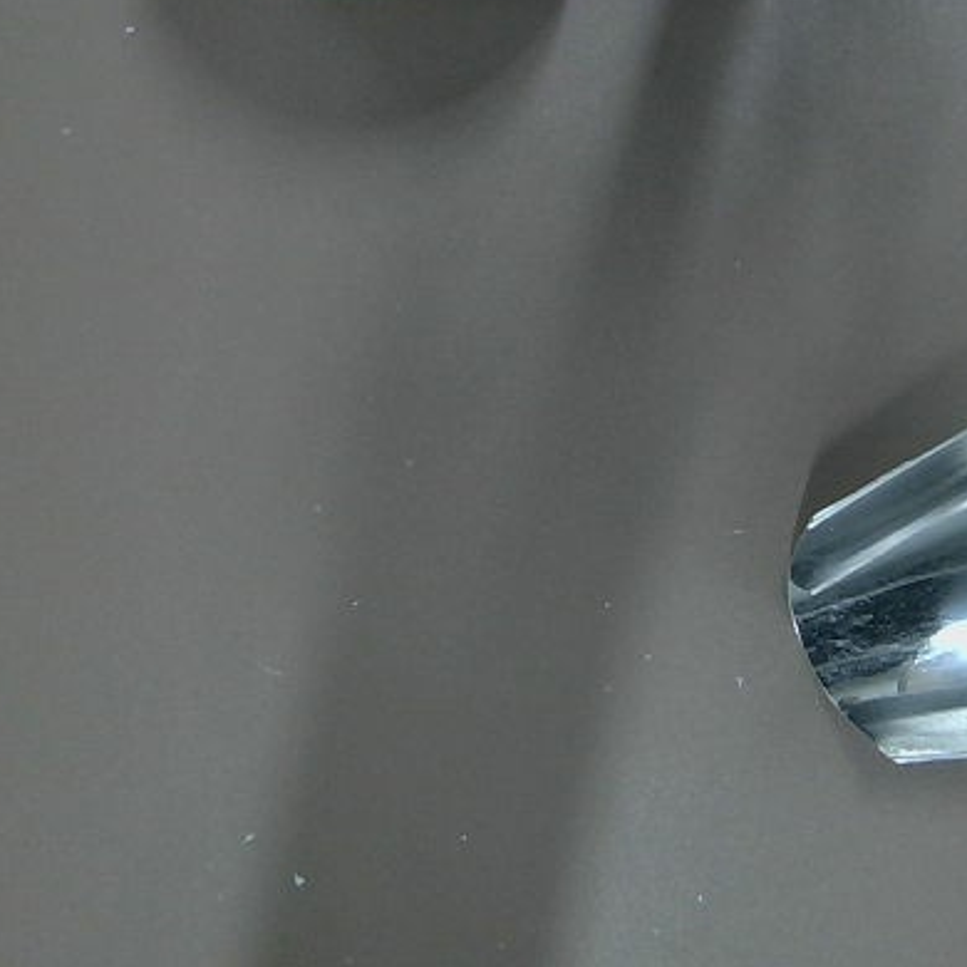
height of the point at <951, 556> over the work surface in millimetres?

about 16 mm

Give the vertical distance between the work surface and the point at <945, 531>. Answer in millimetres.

about 16 mm

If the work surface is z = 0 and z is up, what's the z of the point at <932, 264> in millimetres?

about 0 mm

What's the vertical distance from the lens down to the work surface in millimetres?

about 336 mm

